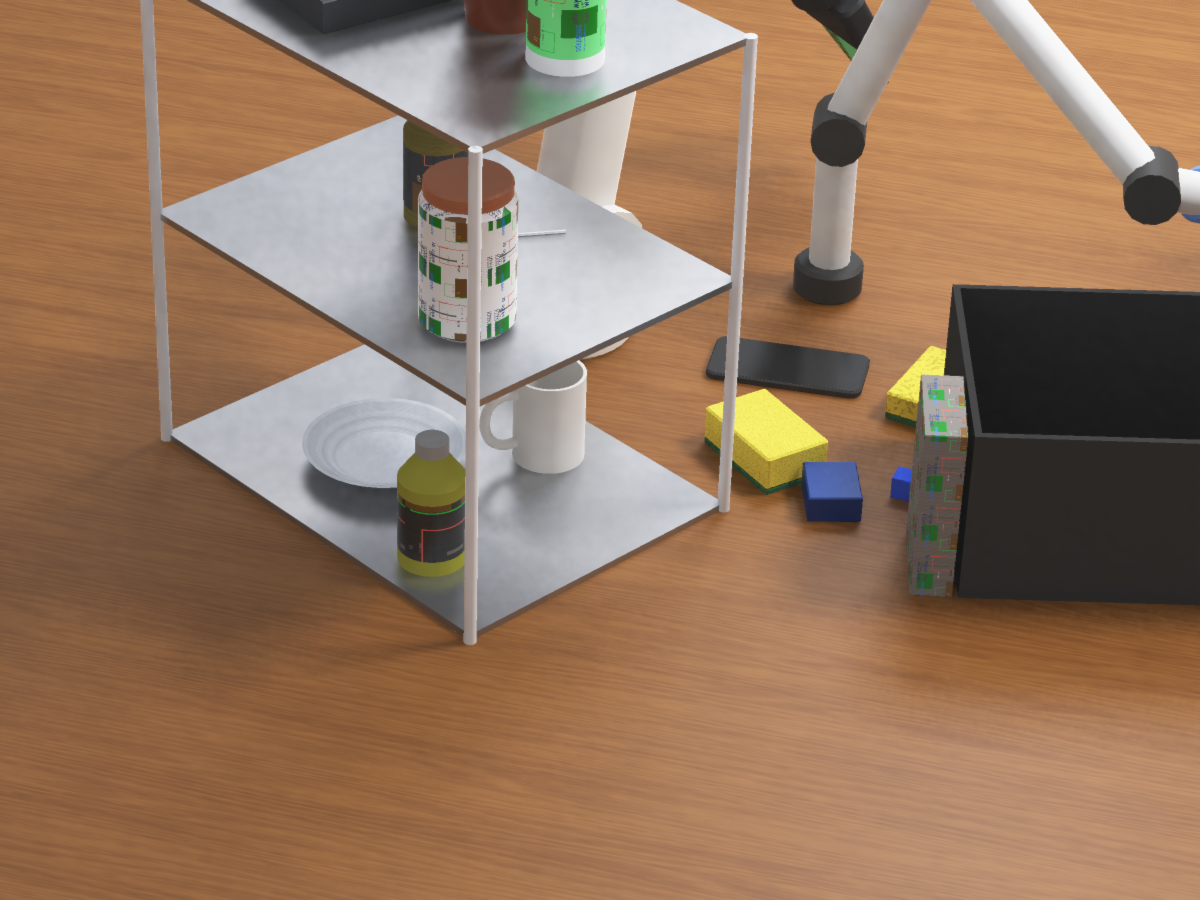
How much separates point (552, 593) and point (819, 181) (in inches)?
24.02

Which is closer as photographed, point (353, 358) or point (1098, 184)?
point (353, 358)

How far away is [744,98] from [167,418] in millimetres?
658

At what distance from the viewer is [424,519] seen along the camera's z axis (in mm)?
3014

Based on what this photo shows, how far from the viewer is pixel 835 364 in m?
3.37

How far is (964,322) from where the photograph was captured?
10.249 feet

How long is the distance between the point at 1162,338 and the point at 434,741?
2.688 ft

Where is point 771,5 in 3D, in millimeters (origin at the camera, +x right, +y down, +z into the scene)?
(202, -523, 4055)

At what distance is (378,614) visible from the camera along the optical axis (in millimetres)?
3009

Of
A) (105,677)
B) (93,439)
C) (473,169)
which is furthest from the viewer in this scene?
(93,439)

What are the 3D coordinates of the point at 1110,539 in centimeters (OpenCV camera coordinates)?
(44.7, 7.8, 302.0)

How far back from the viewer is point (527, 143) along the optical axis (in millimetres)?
3749

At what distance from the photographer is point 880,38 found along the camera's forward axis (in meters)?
3.33

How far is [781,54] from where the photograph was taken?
3.95 metres

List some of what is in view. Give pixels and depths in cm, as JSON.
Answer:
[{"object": "phone", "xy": [793, 368], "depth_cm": 335.8}, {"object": "box", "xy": [936, 485], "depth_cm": 299.2}]

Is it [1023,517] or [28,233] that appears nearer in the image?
[1023,517]

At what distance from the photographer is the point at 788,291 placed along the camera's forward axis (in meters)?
3.50

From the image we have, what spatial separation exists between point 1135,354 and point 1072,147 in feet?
2.02
